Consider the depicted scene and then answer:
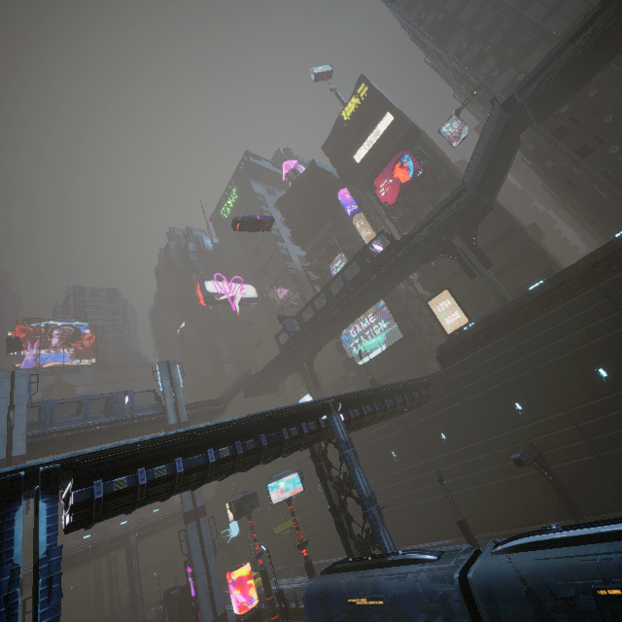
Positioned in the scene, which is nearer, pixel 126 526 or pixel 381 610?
pixel 381 610

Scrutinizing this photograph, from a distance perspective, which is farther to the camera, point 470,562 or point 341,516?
point 341,516

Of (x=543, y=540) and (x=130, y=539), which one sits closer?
(x=543, y=540)

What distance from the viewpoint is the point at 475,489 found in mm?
24594

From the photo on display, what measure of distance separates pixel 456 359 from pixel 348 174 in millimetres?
35635

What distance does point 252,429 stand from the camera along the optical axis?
48.8ft

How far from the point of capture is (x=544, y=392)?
858 inches

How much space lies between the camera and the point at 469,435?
82.8ft

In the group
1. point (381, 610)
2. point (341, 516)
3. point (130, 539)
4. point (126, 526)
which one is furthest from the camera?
point (126, 526)

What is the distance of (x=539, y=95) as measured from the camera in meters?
23.8

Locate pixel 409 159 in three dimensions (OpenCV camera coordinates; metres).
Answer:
(12.67, -19.41, 39.94)

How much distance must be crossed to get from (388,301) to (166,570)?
7939 centimetres

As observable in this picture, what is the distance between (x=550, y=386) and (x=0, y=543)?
28.4 m

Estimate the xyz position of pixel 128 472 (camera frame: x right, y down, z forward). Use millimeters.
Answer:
(-6789, 6028, 11586)

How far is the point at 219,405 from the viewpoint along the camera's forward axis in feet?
136

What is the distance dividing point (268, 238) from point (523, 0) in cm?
5452

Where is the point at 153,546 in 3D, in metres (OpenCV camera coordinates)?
(-39.67, 59.20, 78.12)

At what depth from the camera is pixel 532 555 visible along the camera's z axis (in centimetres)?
1828

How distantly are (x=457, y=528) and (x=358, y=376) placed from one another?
2312 centimetres

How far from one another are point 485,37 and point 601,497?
4642 cm

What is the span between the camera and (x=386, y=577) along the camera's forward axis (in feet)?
78.8

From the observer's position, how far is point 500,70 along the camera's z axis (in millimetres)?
33406

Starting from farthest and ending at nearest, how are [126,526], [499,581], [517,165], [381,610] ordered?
1. [517,165]
2. [126,526]
3. [381,610]
4. [499,581]
